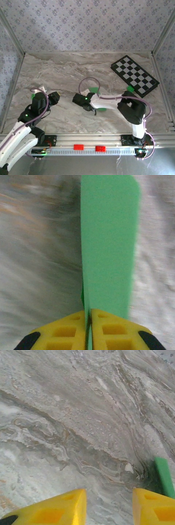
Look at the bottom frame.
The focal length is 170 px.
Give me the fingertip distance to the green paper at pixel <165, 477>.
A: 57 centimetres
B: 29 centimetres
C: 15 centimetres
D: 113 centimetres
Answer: B
